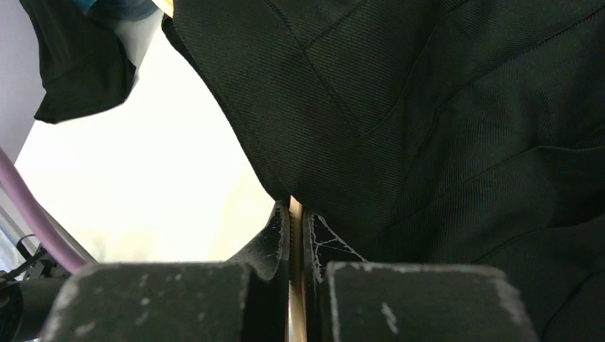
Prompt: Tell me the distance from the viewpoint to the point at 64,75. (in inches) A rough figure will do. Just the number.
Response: 16

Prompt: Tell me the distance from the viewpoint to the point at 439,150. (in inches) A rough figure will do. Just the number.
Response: 8

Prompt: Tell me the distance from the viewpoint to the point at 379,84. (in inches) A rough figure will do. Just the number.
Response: 5

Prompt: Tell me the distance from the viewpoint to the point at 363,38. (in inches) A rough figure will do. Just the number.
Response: 5

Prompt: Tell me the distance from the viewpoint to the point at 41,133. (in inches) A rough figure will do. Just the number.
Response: 19

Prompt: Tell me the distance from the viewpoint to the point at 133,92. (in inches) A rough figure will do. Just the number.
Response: 16

